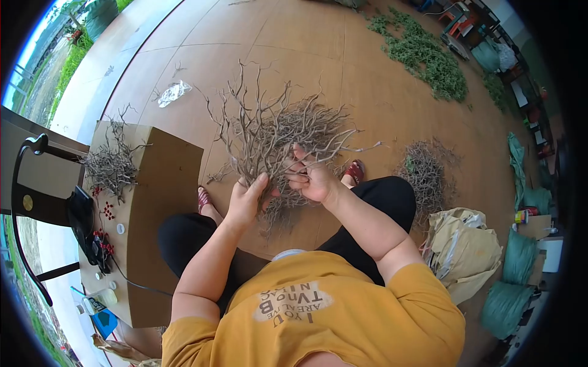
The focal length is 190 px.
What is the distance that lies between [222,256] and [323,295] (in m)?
0.21

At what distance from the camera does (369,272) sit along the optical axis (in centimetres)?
38.3

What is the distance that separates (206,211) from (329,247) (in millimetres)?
548

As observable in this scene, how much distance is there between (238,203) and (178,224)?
201 mm

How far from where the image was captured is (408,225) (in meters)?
0.40

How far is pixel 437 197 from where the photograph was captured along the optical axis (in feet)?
2.63

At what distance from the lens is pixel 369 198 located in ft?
1.53

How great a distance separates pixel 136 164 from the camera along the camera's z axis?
0.44 m

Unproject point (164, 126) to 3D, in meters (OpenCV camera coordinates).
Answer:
(-0.665, -0.321, 0.894)

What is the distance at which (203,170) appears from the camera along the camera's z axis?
0.86 meters

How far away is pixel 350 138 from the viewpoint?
909 mm

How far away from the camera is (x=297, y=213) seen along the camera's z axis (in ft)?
2.75

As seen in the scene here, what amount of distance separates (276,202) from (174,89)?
0.90m

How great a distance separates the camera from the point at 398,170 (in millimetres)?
863

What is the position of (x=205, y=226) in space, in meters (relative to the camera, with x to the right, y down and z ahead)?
(-0.188, 0.108, 0.432)

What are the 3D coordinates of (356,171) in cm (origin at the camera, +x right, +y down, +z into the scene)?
(35.5, -5.3, 84.2)

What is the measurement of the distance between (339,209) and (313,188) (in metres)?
0.07

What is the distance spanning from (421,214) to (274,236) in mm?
804
